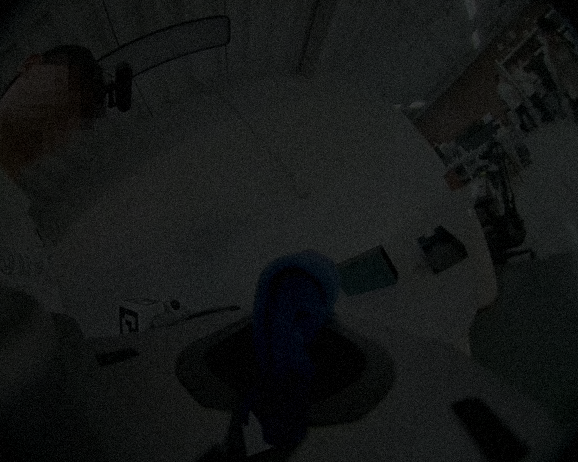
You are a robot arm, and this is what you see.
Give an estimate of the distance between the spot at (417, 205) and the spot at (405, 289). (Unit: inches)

around 39.2 inches

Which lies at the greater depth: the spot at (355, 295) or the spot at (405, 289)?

the spot at (355, 295)

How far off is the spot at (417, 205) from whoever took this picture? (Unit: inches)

around 42.2 inches

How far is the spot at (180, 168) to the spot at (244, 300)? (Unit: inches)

around 32.7 inches

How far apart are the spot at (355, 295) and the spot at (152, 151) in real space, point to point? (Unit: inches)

around 57.5 inches

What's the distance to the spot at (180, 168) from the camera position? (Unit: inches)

around 30.9 inches

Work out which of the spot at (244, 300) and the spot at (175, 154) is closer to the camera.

the spot at (244, 300)

